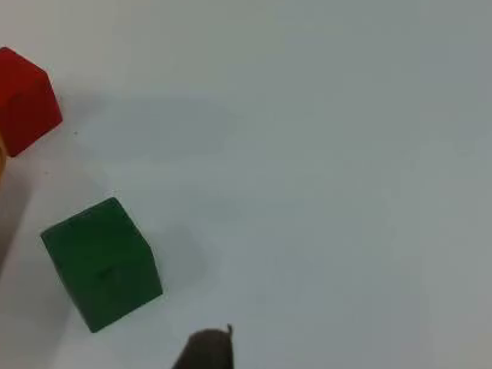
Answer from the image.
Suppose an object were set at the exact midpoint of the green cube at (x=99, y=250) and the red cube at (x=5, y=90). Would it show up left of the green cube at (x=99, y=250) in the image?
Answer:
yes
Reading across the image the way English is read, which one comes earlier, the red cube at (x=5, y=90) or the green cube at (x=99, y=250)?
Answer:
the red cube
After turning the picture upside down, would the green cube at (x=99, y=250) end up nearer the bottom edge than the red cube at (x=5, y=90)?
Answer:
no
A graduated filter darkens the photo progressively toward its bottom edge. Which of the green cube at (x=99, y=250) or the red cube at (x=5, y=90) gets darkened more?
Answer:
the green cube
